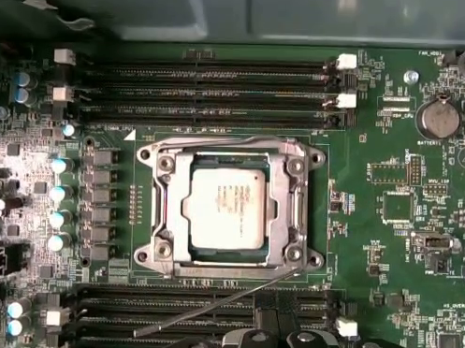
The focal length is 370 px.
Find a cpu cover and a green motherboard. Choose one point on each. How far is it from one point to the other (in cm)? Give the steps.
Cpu cover: at (297, 205), depth: about 19.5 cm
Green motherboard: at (398, 205), depth: about 20.2 cm
Gap in the image plane: about 5.7 cm
Depth gap = 20.2 - 19.5 = 0.7 cm
Total distance = sqrt(gap in the image plane^2 + depth gap^2) = sqrt(5.7^2 + 0.7^2) = 5.7 cm
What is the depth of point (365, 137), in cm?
20.4
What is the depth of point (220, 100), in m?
0.201
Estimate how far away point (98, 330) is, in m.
0.197
